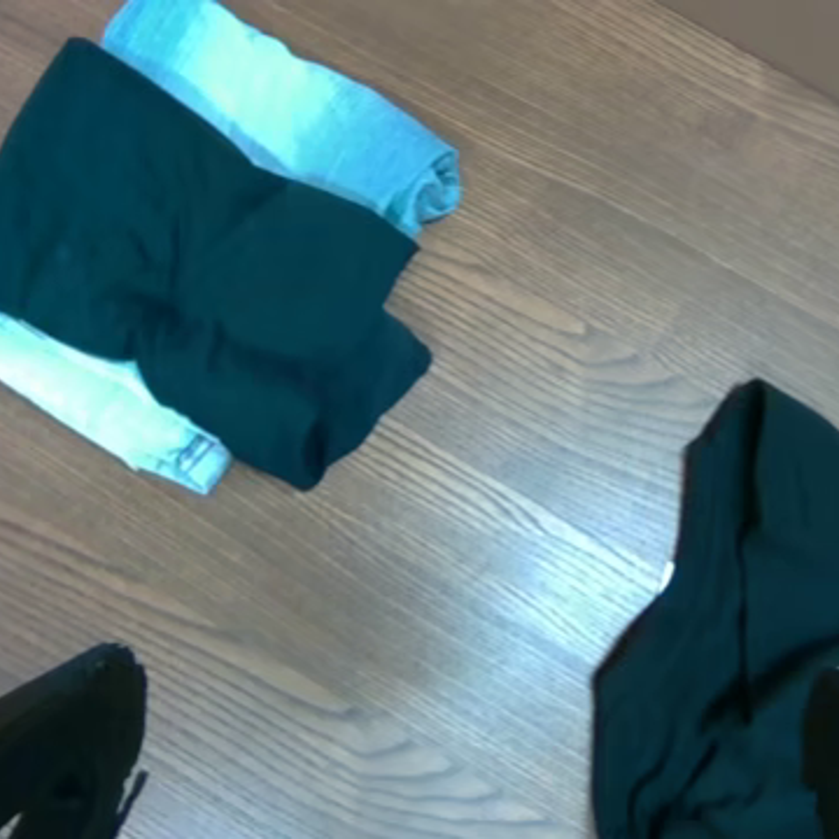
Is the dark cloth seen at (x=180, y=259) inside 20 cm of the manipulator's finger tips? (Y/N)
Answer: N
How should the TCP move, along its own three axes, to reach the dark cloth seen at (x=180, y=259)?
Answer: 17.6 cm to the left, then 3.8 cm down, then 36.8 cm forward
